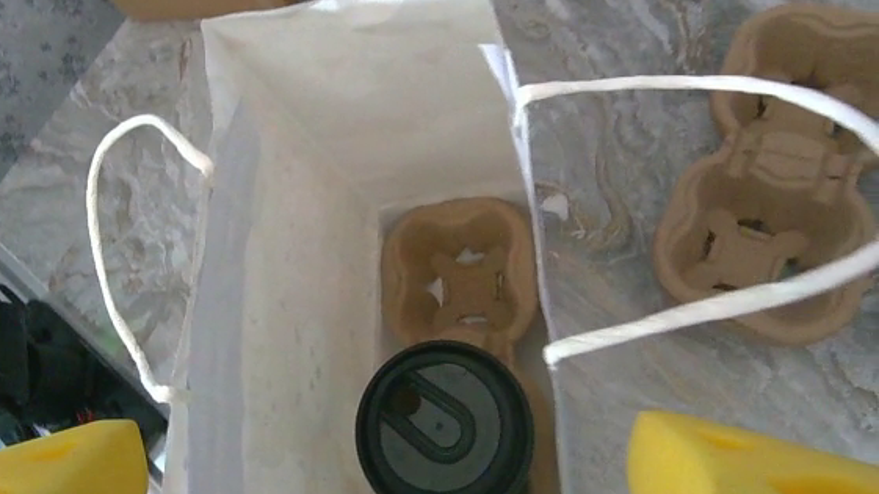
If this photo were flipped upside down, would the takeout coffee appear below the brown pulp carrier?
Answer:
no
Nudging the brown pulp carrier sideways with fingers on its right side in the camera's view: away from the gripper or toward the gripper?
Answer:
toward the gripper
Would nudging the camera leftward bring the white bag @ x=284, y=309 closer to the middle of the view?
Answer:
yes
Does hugging the left side of the frame give more or less clearance from the white bag @ x=284, y=309 than hugging the right side?
Answer:
less
